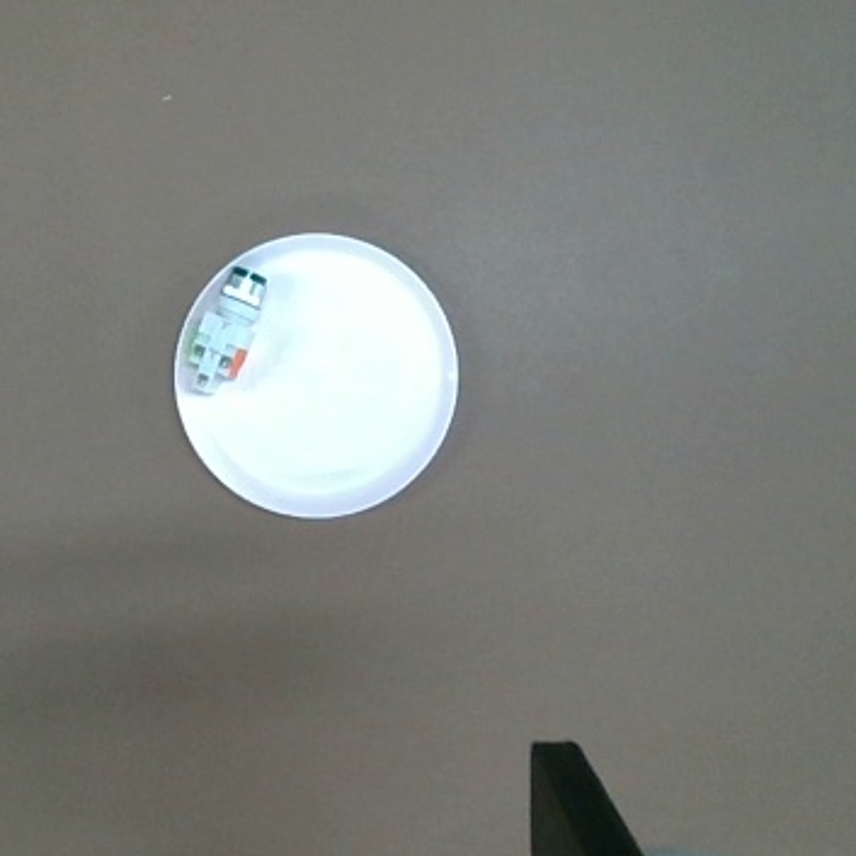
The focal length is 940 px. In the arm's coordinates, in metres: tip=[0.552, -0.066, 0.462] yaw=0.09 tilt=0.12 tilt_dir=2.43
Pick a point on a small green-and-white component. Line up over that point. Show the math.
Small green-and-white component: pixel (231, 333)
Where the gripper would land: (351, 489)
Error right in the image ≈ -0.074 m
Error up in the image ≈ 0.102 m
Image right, in the arm's axes = (cos(yaw), sin(yaw)) = (cos(0.09), sin(0.09)) = (0.996, 0.090)
Image up, in the arm's axes = (-sin(yaw), cos(yaw)) = (-0.090, 0.996)
Move = error right × image right + error up × image up = -0.074 × (0.996, 0.090) + 0.102 × (-0.090, 0.996) = (-0.083, 0.095) m
Target = tip + move = (0.552, -0.066) + (-0.083, 0.095) = (0.469, 0.029) m
Length of the move = √((-0.083)² + 0.095²) = 0.126 m
Lined up before the move (within 0.02 m)? 0.126 ≥ 0.02, so no
